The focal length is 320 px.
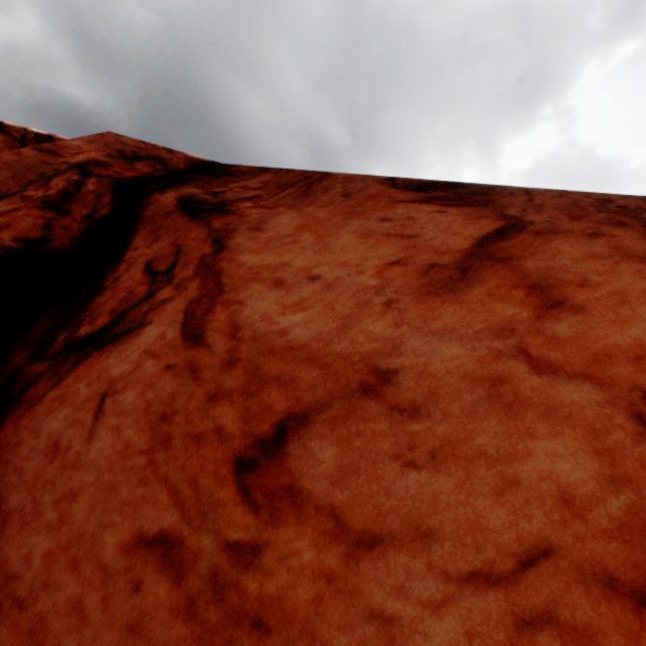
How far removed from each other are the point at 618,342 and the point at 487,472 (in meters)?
1.49

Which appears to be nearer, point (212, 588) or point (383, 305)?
point (212, 588)

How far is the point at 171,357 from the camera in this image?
10.8 ft

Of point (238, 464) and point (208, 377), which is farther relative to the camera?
point (208, 377)

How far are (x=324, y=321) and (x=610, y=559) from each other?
238cm

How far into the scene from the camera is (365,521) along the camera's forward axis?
79.4 inches

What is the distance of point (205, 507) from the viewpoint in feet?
7.82

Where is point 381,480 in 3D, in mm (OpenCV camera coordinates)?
(384, 1046, 2139)

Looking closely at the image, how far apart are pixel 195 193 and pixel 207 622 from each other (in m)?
4.87

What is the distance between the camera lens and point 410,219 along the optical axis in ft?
12.2

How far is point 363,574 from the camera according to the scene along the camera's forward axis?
188 cm

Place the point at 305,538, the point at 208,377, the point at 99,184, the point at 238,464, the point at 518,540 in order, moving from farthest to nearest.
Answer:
the point at 99,184, the point at 208,377, the point at 238,464, the point at 305,538, the point at 518,540

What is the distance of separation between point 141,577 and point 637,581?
2995 millimetres

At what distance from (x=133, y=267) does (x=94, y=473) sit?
2.73 metres

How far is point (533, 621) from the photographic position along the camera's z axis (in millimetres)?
1643

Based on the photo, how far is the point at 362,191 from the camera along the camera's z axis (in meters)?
4.36

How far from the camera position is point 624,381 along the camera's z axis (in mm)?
2275

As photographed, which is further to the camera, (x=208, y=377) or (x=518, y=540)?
(x=208, y=377)

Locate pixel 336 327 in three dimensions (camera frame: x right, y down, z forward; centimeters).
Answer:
(12, 4, 296)

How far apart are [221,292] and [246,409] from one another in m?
1.46

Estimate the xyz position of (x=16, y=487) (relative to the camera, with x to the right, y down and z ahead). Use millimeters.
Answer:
(-2953, 1581, 3113)

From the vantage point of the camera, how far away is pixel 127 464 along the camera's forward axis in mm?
2797

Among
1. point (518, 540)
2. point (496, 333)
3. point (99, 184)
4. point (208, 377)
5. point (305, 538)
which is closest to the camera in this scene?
point (518, 540)
